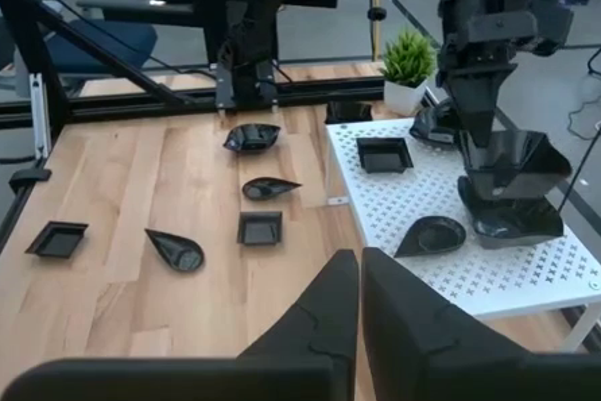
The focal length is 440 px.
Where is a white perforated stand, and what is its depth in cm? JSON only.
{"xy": [524, 281], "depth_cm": 40.7}
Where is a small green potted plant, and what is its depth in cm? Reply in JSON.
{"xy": [410, 54], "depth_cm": 80.9}
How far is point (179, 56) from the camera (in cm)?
270.2
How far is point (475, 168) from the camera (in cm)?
41.6
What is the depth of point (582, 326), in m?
0.445
